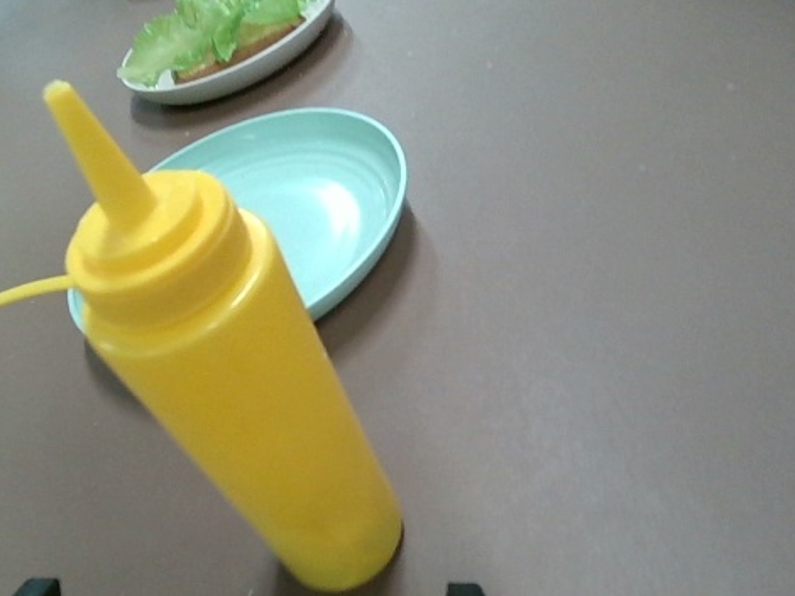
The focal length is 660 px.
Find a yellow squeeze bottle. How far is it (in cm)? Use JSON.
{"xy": [195, 317], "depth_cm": 12.8}
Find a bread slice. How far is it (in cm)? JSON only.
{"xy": [283, 33], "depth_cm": 51.8}
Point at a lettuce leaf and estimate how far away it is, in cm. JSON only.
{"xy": [207, 26], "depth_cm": 53.3}
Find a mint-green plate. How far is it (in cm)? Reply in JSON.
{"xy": [320, 170], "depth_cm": 39.0}
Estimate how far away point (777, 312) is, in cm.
23.8
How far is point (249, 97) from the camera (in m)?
0.51
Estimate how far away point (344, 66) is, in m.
0.49
